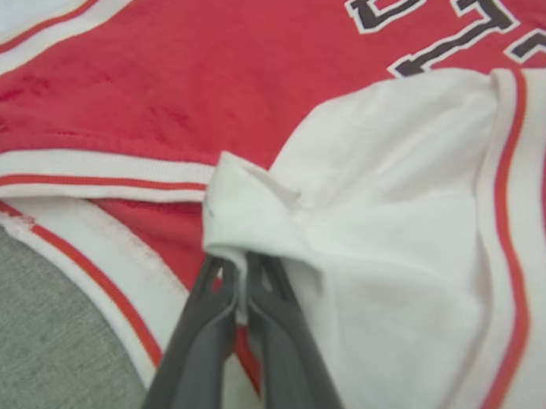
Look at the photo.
Prompt: When you look at this photo, can you tell me which of the two, the striped collar near x=92, y=185 or pixel x=280, y=248, is positioned farther away from the camera that took it?
A) pixel x=280, y=248
B) the striped collar near x=92, y=185
Response: B

Prompt: How far does pixel x=442, y=280 lie from the point of view of this shot?
A) 18.5 cm
B) 33.3 cm
C) 10.3 cm
Response: C

Prompt: So how far away from us is pixel x=169, y=122 in this picture?
A) 13.6 cm
B) 28.8 cm
Response: A

Prompt: Report the depth value at pixel x=275, y=217.
A) 35.5 cm
B) 22.6 cm
C) 14.4 cm
D) 9.1 cm
Response: D

Prompt: Where along the depth axis is pixel x=235, y=214, counting from the camera?
A) 9.0 cm
B) 5.4 cm
Response: A

